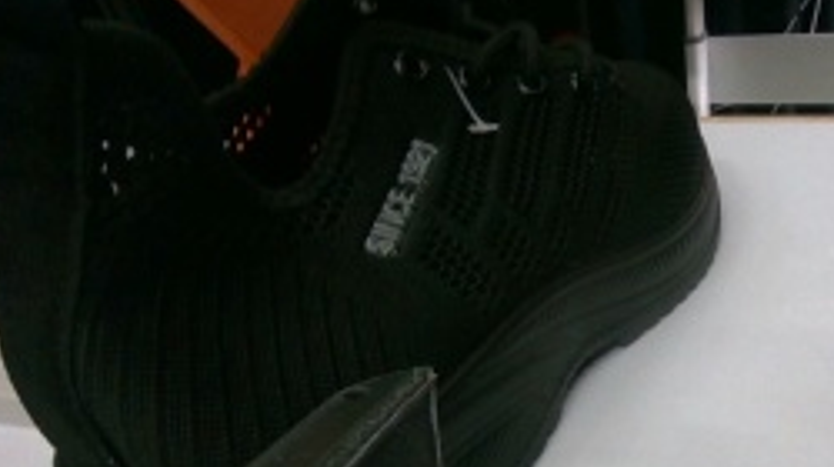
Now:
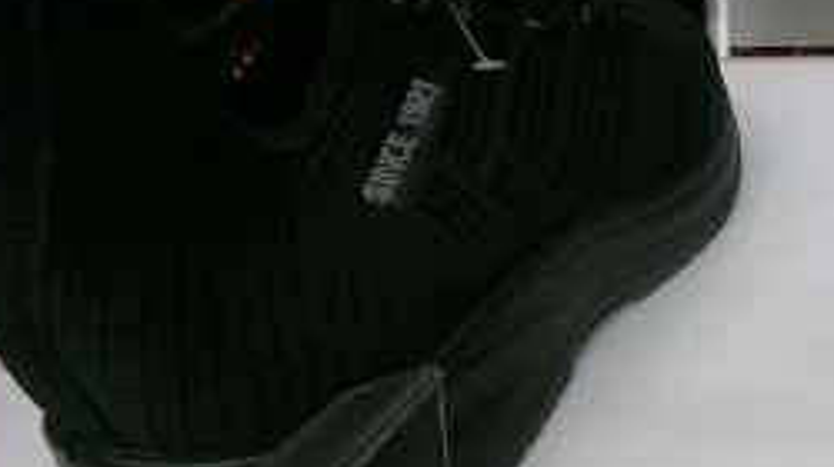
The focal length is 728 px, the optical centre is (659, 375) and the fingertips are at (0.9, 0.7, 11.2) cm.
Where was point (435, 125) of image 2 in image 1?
[433, 182]
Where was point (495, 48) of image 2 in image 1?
[490, 112]
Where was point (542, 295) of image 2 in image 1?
[532, 341]
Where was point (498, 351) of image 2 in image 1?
[491, 395]
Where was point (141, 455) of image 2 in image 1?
out of view
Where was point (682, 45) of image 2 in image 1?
[664, 106]
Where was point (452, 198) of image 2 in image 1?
[448, 250]
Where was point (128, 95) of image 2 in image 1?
[156, 157]
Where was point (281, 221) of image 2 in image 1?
[289, 272]
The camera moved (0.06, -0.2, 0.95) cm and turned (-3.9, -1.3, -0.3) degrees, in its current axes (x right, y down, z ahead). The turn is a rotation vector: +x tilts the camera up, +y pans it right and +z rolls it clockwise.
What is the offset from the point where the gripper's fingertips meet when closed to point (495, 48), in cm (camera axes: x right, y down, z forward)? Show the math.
In image 1: (490, 112)
Lens distortion: small
Corrected for the turn = (490, 112) rotated by (3.9, 1.3, 0.3) degrees = (504, 55)
Parallax in x = 504 - 495 = 9 px, too small to triangulate
Depth ≈ 19.0 cm
Right of the camera = (x - centre x) × depth / focal length = (495 - 659) × 19.0 / 728 = -4.3 cm
Down from the camera = (y - centre y) × depth / focal length = (48 - 375) × 19.0 / 728 = -8.5 cm
Offset = (right, down, depth) - fingertips = (-4.3, -8.5, 19.0) - (0.9, 0.7, 11.2) = (-5.2, -9.2, 7.8) cm
If I closed now, would that point be between the fingertips? no
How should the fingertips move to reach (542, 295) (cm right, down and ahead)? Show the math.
In image 1: (532, 341)
Lens distortion: small
Corrected for the turn = (532, 341) rotated by (3.9, 1.3, 0.3) degrees = (549, 291)
Parallax in x = 549 - 542 = 7 px, too small to triangulate
Depth ≈ 18.2 cm
Right of the camera = (x - centre x) × depth / focal length = (542 - 659) × 18.2 / 728 = -2.9 cm
Down from the camera = (y - centre y) × depth / focal length = (295 - 375) × 18.2 / 728 = -2.0 cm
Offset = (right, down, depth) - fingertips = (-2.9, -2.0, 18.2) - (0.9, 0.7, 11.2) = (-3.8, -2.7, 7.0) cm
If I closed now, would that point be between the fingertips? no
